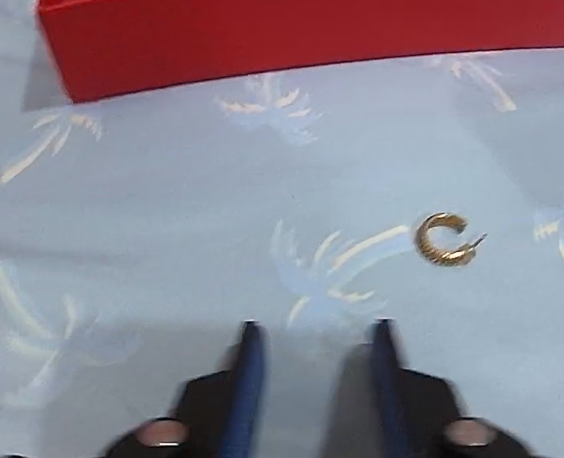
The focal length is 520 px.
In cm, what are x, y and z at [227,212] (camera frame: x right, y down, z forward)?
(-1.7, -0.5, 16.2)

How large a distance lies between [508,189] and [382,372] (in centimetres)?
9.3

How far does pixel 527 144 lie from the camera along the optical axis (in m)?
0.18

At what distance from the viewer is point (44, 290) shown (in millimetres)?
143

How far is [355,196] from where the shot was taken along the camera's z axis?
0.16 m

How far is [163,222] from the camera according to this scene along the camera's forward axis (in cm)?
16.0

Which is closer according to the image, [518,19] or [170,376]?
[170,376]

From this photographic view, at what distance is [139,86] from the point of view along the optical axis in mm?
198

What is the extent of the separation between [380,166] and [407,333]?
6.2 centimetres

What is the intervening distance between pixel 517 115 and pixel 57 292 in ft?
0.58

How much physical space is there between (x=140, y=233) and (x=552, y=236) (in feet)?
0.43

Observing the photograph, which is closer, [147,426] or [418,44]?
[147,426]

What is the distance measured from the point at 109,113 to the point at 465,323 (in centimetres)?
15.0

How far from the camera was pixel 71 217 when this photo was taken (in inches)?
6.38

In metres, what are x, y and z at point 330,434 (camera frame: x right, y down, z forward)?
(0.011, 0.050, 0.119)

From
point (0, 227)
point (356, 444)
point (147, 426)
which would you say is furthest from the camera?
point (0, 227)

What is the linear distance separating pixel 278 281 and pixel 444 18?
13.2 cm

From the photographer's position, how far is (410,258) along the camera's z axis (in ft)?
0.49

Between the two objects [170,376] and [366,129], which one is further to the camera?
[366,129]

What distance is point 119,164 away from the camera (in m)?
0.18

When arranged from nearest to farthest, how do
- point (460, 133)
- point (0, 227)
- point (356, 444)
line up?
1. point (356, 444)
2. point (0, 227)
3. point (460, 133)

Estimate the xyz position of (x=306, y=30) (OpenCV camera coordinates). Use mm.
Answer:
(9, -77, 189)

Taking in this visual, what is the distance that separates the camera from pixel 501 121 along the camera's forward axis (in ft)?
0.61
